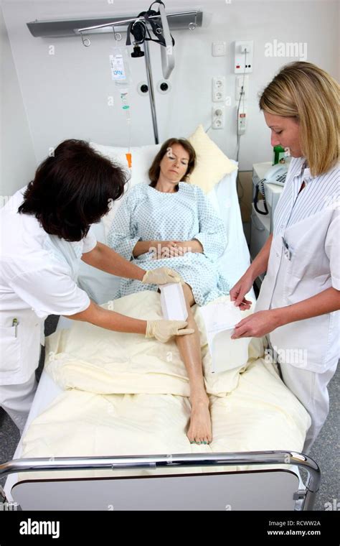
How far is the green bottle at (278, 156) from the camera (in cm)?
272.1
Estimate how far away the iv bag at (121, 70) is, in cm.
242.4
